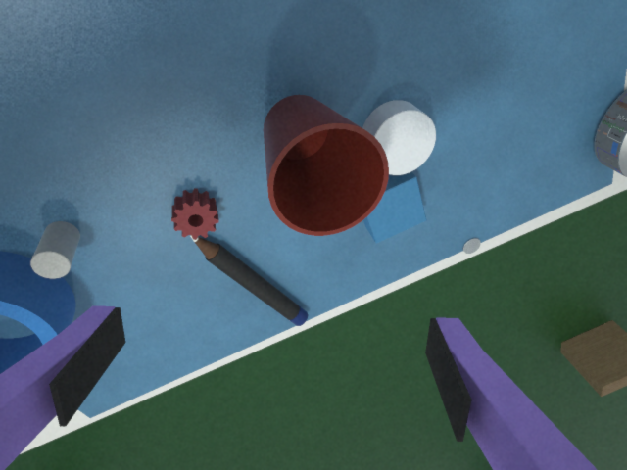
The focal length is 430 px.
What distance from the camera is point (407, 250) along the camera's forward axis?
1.311ft

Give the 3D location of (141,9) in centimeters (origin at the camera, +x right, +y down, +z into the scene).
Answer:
(-9.7, -12.7, 24.2)

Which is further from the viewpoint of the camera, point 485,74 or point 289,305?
point 289,305

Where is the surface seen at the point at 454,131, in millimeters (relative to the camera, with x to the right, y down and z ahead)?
(111, -82, 339)

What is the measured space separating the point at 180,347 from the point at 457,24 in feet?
1.141

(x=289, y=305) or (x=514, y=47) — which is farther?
(x=289, y=305)

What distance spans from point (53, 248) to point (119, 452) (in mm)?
1659

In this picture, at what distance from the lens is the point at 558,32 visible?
31.4 cm

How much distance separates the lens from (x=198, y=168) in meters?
0.304

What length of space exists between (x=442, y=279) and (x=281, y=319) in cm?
120.6

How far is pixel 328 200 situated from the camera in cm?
27.8

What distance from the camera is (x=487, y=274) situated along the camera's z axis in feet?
5.112

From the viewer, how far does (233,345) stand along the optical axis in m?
0.413

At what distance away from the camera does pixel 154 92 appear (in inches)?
10.55

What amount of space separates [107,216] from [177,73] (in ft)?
0.379

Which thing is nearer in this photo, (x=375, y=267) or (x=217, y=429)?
(x=375, y=267)

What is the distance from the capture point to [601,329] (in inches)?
76.42
